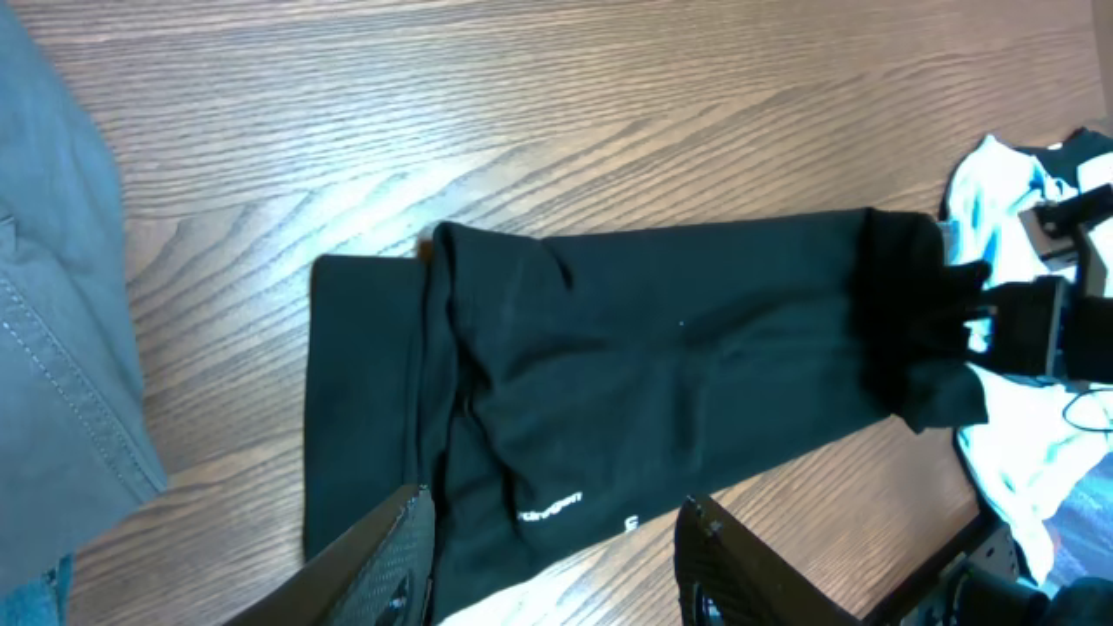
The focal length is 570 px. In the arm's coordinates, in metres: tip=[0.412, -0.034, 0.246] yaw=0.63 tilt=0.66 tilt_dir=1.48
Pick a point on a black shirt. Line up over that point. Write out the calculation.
Black shirt: pixel (644, 367)
Spot straight below the gripper: (354, 380)
Gap right in the image ≈ 0.186 m
Gap up in the image ≈ 0.004 m
Image right, in the arm's axes = (cos(yaw), sin(yaw)) = (cos(0.63), sin(0.63)) = (0.808, 0.589)
Image up, in the arm's axes = (-sin(yaw), cos(yaw)) = (-0.589, 0.808)
Move = gap right × image right + gap up × image up = 0.186 × (0.808, 0.589) + 0.004 × (-0.589, 0.808) = (0.148, 0.113) m
New position = tip + move = (0.412, -0.034) + (0.148, 0.113) = (0.560, 0.079) m
Distance to move = √(0.148² + 0.113²) = 0.186 m
Already lined up (within 0.02 m)? 0.186 ≥ 0.02, so no
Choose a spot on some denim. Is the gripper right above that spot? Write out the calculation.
Denim: pixel (53, 313)
Spot straight below the gripper: (354, 380)
Gap right in the image ≈ -0.113 m
Gap up in the image ≈ 0.034 m
Image right, in the arm's axes = (cos(yaw), sin(yaw)) = (cos(0.63), sin(0.63)) = (0.808, 0.589)
Image up, in the arm's axes = (-sin(yaw), cos(yaw)) = (-0.589, 0.808)
Move = gap right × image right + gap up × image up = -0.113 × (0.808, 0.589) + 0.034 × (-0.589, 0.808) = (-0.111, -0.039) m
New position = tip + move = (0.412, -0.034) + (-0.111, -0.039) = (0.301, -0.073) m
Distance to move = √((-0.111)² + (-0.039)²) = 0.118 m
Lined up (within 0.02 m)? 0.118 ≥ 0.02, so no
